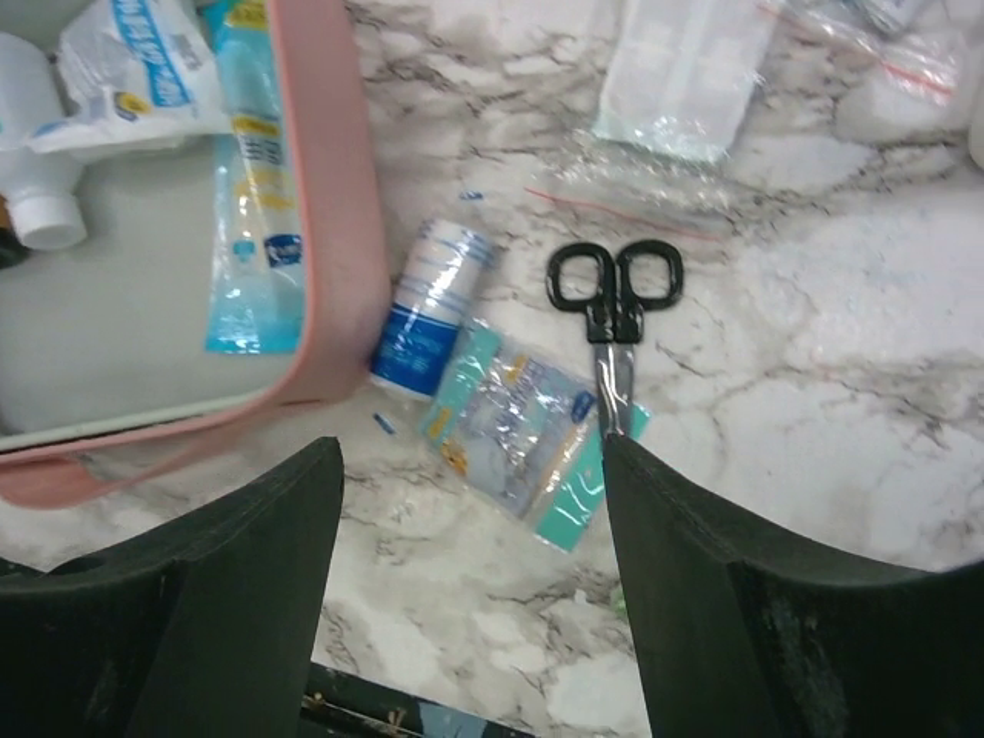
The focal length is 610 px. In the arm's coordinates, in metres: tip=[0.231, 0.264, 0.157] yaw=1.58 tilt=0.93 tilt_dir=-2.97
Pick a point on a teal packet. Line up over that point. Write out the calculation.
Teal packet: pixel (511, 422)
Where the gripper would land: (541, 425)
Error right in the picture ≈ -0.013 m
Error up in the picture ≈ 0.002 m
Picture right, in the arm's axes = (cos(yaw), sin(yaw)) = (cos(1.58), sin(1.58)) = (-0.009, 1.000)
Picture up, in the arm's axes = (-sin(yaw), cos(yaw)) = (-1.000, -0.009)
Move = error right · picture right + error up · picture up = -0.013 · (-0.009, 1.000) + 0.002 · (-1.000, -0.009) = (-0.002, -0.013) m
Target = tip + move = (0.231, 0.264) + (-0.002, -0.013) = (0.229, 0.251) m
Length of the move = √((-0.002)² + (-0.013)²) = 0.013 m
Lined up before moving (within 0.02 m)? 0.013 < 0.02, so yes
